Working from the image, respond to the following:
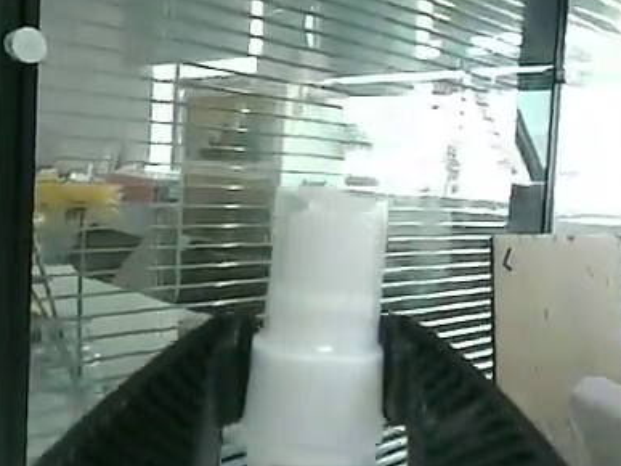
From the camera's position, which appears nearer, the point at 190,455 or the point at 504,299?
the point at 190,455

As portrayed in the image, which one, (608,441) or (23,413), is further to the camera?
(23,413)

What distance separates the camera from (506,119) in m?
1.245

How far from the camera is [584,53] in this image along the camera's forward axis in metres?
1.404

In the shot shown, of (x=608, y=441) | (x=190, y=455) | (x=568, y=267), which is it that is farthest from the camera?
(x=568, y=267)

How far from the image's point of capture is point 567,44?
4.430 ft

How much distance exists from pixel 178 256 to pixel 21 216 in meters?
0.188

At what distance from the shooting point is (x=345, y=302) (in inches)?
4.98

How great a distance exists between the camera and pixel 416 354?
4.69 inches

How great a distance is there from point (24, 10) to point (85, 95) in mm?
99

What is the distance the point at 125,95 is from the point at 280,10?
244 mm

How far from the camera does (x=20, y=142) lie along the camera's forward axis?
2.306 feet

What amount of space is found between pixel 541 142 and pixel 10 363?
0.983 m

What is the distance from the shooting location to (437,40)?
1.114m

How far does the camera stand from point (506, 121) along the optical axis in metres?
1.246

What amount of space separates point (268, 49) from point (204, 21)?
0.319ft

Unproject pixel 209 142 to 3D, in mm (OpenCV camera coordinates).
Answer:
(-119, -107, 857)

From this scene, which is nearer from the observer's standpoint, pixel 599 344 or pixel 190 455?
pixel 190 455

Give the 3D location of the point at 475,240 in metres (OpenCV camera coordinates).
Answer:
(0.282, 0.012, 1.221)

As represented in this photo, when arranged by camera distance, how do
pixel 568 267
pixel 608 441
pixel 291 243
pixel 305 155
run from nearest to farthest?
1. pixel 291 243
2. pixel 608 441
3. pixel 305 155
4. pixel 568 267

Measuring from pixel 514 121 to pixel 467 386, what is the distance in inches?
48.13

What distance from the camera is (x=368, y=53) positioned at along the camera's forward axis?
3.347 ft

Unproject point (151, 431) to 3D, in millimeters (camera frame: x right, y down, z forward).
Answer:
(-21, 27, 99)
